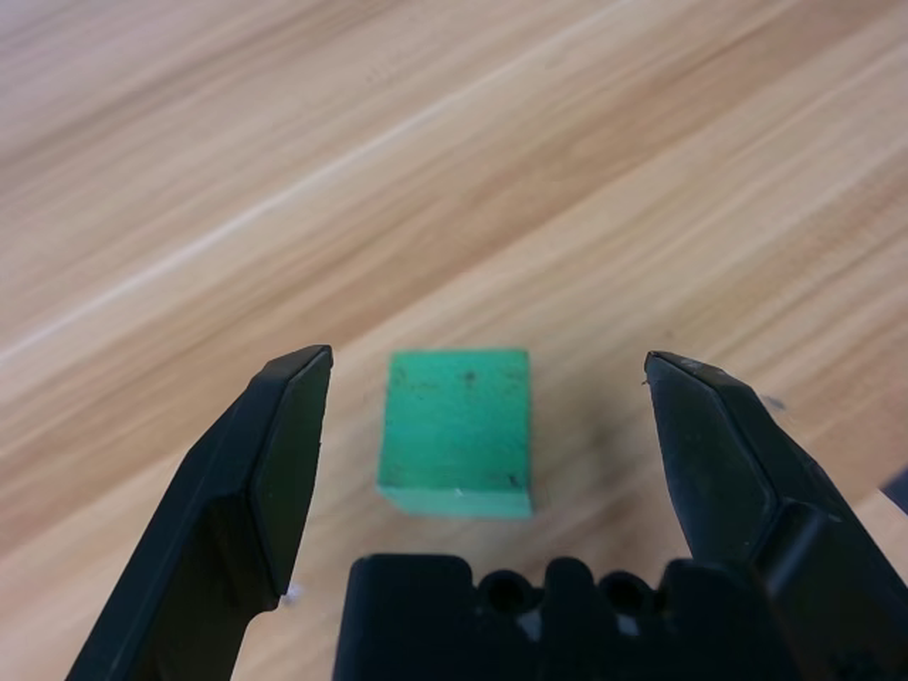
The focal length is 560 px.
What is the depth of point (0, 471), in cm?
21.1
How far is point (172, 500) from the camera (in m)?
0.073
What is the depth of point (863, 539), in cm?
7.1
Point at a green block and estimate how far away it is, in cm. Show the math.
Location: (457, 424)
Edge pixels: (382, 434), (531, 434)
Span in pixels = 531 - 382 = 149 px
Real span: about 3.9 cm
Depth = focal length * real span / span in pixels = 560 * 3.9 / 149 = 14.7 cm
